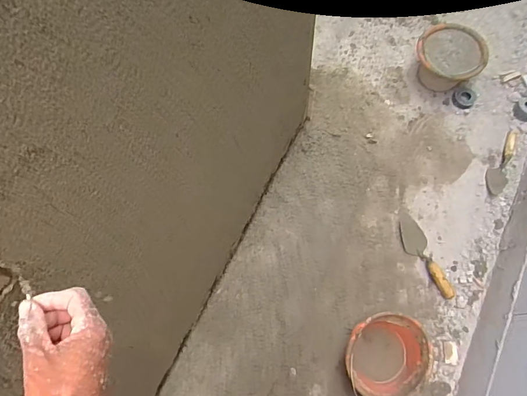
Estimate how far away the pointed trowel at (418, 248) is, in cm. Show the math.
Opposite edges: (401, 214), (447, 299)
Actual span: about 33.7 cm
Apparent span = sqrt((447 - 401)^2 + (299 - 214)^2) = 97 px
Focal length: about 380 px
Depth = focal length * actual span / apparent span = 380 * 33.7 / 97 = 132.0 cm
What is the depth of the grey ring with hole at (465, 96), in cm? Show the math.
Opposite edges: (451, 98), (476, 98)
Actual span: about 10.3 cm
Apparent span = 476 - 451 = 25 px
Depth = focal length * actual span / apparent span = 380 * 10.3 / 25 = 156.6 cm
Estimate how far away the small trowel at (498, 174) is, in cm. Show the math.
Opposite edges: (509, 130), (493, 196)
Actual span: about 25.3 cm
Apparent span = sqrt((509 - 493)^2 + (196 - 130)^2) = 68 px
Depth = focal length * actual span / apparent span = 380 * 25.3 / 68 = 141.4 cm
